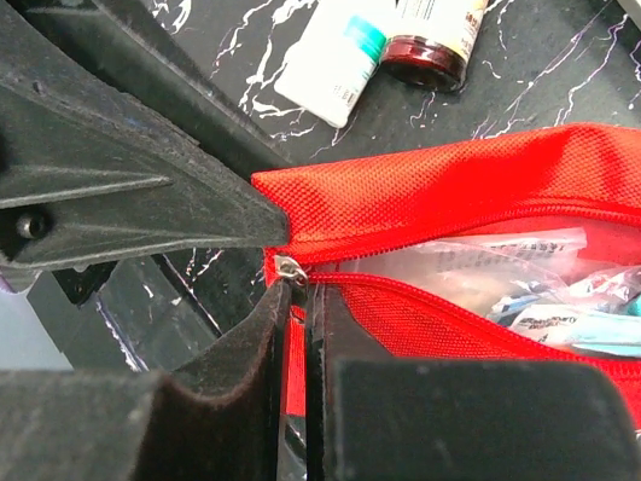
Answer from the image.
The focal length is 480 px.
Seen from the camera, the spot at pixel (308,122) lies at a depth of 298 millimeters.
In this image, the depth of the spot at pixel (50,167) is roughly 125 millimeters.
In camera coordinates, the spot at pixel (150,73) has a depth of 124 millimeters.
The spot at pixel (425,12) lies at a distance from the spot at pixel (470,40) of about 26 millimeters.
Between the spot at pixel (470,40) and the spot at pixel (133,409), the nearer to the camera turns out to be the spot at pixel (133,409).
